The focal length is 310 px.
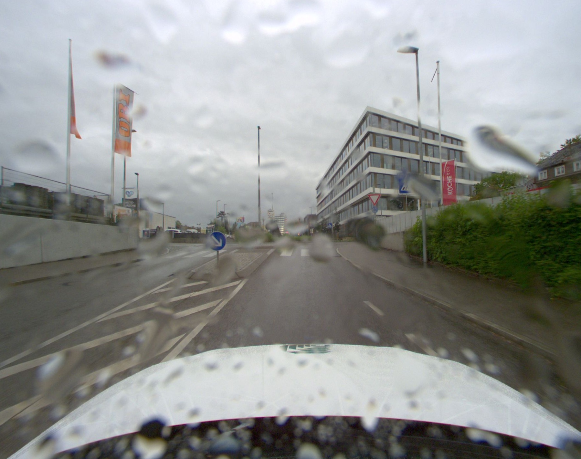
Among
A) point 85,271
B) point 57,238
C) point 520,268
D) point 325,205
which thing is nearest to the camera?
point 520,268

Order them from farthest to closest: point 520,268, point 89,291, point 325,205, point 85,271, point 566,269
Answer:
point 325,205 → point 85,271 → point 89,291 → point 520,268 → point 566,269

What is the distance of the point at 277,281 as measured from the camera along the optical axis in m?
9.72

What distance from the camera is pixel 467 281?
757 cm

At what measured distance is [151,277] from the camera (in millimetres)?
9382

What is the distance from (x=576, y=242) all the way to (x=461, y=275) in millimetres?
3188

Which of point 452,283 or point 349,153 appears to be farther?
point 349,153

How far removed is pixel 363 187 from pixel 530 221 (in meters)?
6.14

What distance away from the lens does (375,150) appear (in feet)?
38.3

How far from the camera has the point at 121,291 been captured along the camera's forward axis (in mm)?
7451

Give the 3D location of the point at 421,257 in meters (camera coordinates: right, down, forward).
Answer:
(5.02, 1.04, 11.81)

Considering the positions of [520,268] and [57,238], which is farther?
[57,238]

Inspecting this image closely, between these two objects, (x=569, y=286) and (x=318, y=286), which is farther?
(x=318, y=286)

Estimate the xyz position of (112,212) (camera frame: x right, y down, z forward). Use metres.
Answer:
(-10.19, -1.00, 18.38)

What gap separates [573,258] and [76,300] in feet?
31.4

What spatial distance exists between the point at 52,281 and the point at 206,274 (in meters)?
4.12

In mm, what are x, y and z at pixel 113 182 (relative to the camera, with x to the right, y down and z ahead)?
(-10316, -2712, 18603)

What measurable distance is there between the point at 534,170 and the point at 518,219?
114 ft

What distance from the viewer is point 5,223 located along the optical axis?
36.3 feet

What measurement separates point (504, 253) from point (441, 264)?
10.8 ft

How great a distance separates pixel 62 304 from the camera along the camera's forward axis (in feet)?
20.2

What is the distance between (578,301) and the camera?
517 cm

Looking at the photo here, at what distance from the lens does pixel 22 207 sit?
40.9ft
